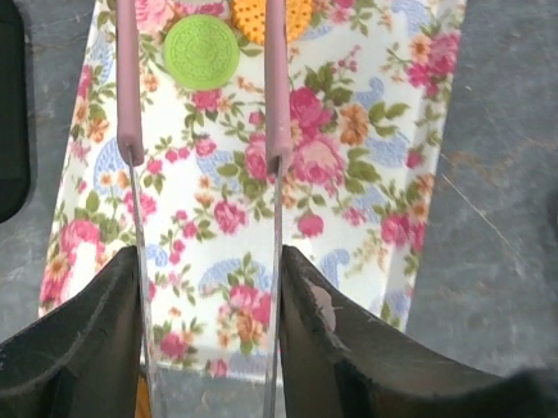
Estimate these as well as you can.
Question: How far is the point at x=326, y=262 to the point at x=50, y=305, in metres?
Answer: Best guess: 0.164 metres.

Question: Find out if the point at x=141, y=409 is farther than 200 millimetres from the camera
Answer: yep

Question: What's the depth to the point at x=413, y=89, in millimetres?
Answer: 350 millimetres.

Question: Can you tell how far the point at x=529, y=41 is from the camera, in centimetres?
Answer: Maybe 36.8 centimetres.

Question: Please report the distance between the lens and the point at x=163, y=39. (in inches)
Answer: Roughly 12.6 inches.

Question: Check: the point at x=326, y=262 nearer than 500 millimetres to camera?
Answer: yep

